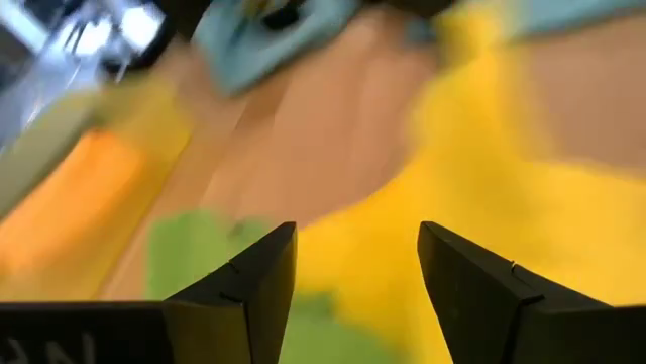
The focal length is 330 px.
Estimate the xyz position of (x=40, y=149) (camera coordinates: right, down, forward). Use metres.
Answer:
(-0.346, -0.044, 0.392)

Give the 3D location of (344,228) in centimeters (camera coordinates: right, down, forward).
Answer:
(1.4, 3.1, 23.9)

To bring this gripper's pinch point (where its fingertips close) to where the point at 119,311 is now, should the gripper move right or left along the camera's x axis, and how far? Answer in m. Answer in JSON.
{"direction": "left", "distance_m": 0.032}

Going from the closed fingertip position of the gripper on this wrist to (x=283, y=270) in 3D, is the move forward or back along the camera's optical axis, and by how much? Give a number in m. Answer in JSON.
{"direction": "back", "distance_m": 0.024}

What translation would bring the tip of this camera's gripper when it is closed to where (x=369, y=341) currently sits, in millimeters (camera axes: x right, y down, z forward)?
(15, 71, 79)

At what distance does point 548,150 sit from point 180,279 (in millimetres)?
296

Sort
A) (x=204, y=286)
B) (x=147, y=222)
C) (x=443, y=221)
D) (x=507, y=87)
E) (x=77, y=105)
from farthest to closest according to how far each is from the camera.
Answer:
(x=77, y=105)
(x=147, y=222)
(x=507, y=87)
(x=443, y=221)
(x=204, y=286)

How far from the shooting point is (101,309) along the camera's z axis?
3.5 centimetres

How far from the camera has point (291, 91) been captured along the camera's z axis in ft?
1.22

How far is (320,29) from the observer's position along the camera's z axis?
0.40m

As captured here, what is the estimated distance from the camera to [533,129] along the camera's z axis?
24.3 cm

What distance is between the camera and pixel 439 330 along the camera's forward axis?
0.18 m

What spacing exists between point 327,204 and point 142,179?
208 mm

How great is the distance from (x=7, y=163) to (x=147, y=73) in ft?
0.78

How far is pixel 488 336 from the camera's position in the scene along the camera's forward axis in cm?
6.5

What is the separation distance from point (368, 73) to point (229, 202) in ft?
0.64

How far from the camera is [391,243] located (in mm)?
222

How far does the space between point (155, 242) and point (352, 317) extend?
7.86 inches

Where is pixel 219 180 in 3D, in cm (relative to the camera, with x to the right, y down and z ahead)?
(-10.4, -0.5, 32.0)

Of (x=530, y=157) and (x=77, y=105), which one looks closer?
(x=530, y=157)

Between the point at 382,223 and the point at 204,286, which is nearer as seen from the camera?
the point at 204,286

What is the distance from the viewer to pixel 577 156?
219 mm

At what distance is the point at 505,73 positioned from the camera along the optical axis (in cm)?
28.5

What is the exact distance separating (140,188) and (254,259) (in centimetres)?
31.1

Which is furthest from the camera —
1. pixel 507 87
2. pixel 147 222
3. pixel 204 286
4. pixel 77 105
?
pixel 77 105

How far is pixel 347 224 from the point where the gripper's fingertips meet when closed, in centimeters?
13.1

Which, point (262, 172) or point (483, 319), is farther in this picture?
point (262, 172)
